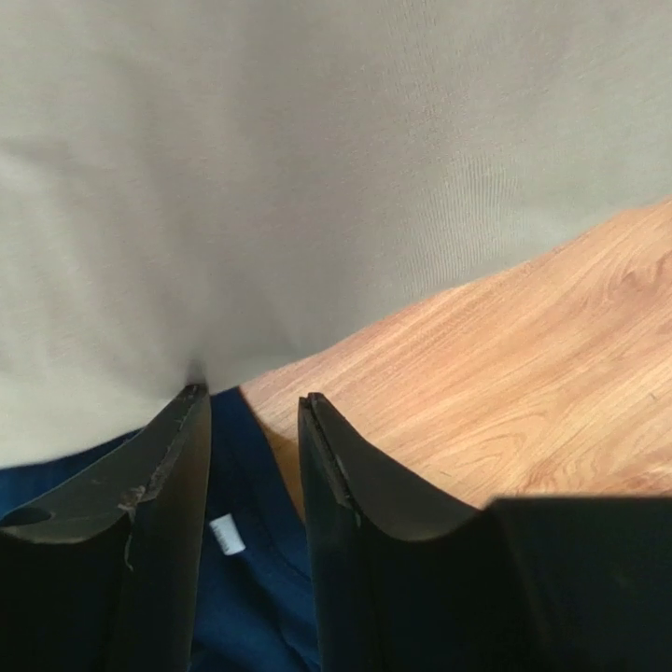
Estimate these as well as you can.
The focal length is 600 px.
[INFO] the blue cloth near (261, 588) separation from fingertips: 14 cm
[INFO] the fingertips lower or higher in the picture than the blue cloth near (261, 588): higher
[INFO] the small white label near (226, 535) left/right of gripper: left
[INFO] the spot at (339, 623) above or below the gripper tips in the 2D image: below
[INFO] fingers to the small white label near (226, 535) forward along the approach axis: 1 cm
